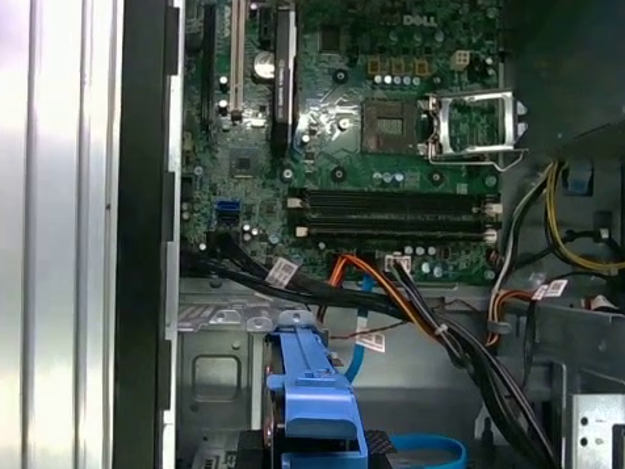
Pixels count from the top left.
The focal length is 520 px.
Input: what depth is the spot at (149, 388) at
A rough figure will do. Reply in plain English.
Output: I'd estimate 22 cm.
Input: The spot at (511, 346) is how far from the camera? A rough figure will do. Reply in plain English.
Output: About 38 cm.
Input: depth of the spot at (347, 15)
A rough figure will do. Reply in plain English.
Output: It's about 41 cm away.
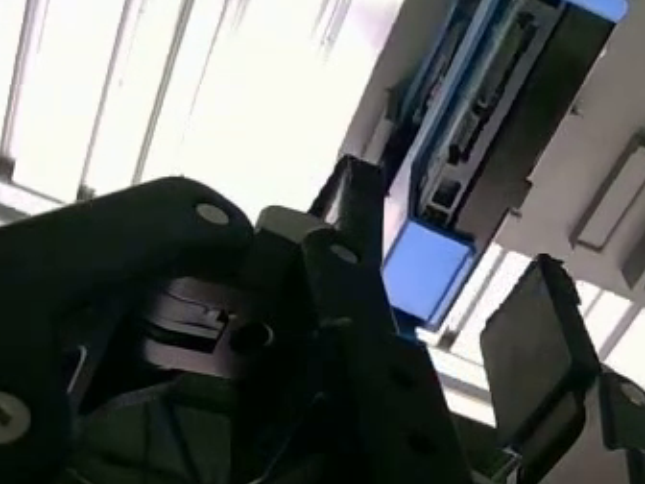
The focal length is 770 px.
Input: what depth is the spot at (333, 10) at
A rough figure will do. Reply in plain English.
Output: I'd estimate 34 cm.
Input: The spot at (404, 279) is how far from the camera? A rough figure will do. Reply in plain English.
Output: About 21 cm.
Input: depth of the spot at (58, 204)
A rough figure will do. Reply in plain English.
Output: It's about 40 cm away.
